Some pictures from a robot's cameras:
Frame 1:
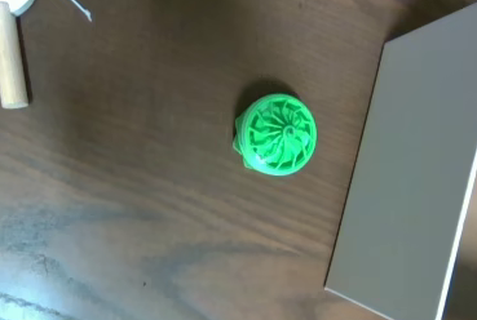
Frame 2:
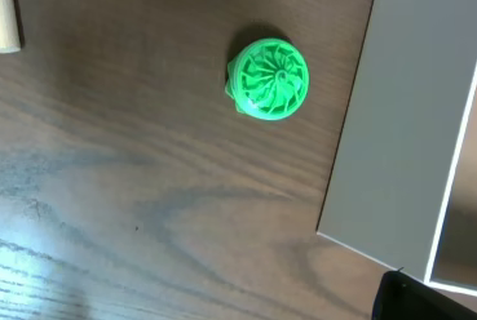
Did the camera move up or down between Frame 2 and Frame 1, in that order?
up
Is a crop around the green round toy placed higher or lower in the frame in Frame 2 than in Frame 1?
higher
